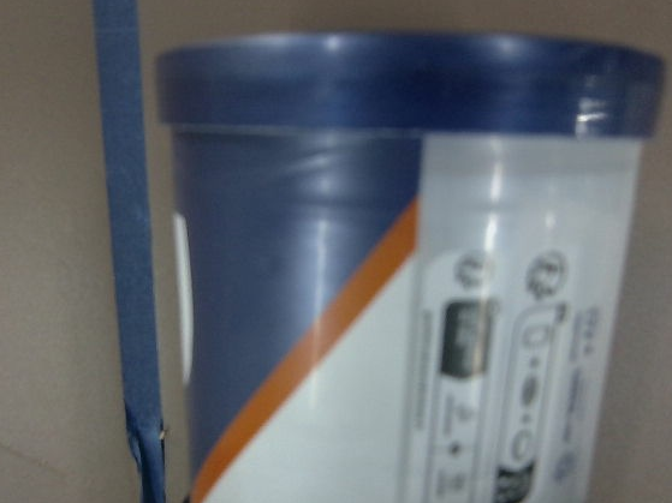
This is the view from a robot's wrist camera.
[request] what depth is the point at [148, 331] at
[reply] Roughly 14.3 cm.
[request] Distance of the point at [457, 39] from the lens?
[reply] Roughly 9.1 cm.
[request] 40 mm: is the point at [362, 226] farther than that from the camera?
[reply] Yep.
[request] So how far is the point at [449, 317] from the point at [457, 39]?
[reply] Roughly 4.5 cm.
